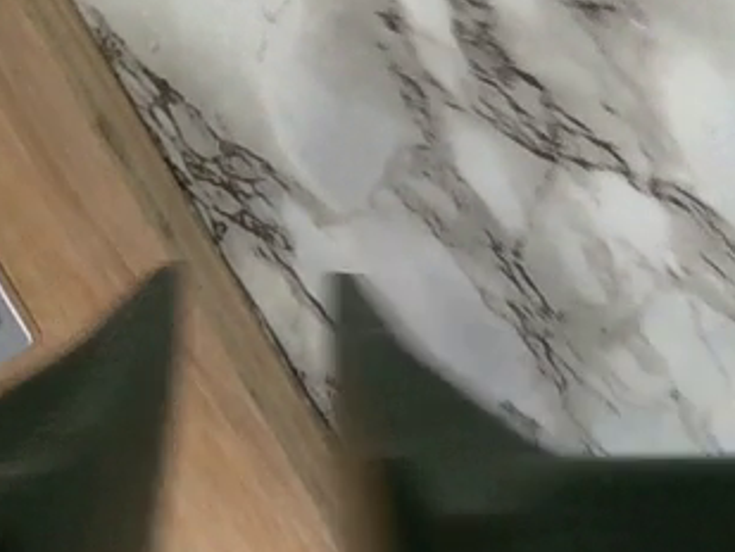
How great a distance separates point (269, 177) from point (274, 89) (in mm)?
20

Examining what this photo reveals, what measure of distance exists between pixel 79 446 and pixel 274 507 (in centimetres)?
10.8

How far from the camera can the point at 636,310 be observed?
0.16 m

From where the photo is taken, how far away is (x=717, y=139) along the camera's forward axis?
14.4 cm

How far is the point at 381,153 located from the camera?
6.97 inches

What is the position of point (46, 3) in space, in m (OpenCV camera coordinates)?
(-0.071, -0.060, 0.198)

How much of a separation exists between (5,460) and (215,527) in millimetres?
153

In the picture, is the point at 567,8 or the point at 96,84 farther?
the point at 96,84

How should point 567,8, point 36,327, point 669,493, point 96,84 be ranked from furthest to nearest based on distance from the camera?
1. point 36,327
2. point 96,84
3. point 567,8
4. point 669,493

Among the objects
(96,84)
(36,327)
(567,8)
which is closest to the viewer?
(567,8)

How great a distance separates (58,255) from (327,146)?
0.270ft

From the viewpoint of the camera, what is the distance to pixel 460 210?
17.4 cm

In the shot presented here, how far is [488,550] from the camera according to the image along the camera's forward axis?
73mm

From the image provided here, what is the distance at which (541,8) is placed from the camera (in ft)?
0.49

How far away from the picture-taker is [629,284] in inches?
6.38

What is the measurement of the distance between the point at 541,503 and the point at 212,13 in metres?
0.14

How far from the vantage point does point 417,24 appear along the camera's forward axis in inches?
6.35

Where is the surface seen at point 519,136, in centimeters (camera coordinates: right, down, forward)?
(2.6, -2.4, 16.1)

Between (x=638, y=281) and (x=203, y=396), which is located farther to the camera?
(x=203, y=396)

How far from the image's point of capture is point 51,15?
0.20 meters

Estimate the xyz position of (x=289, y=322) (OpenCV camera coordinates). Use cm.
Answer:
(-1.8, 1.0, 21.1)

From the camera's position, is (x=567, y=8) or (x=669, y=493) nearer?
(x=669, y=493)
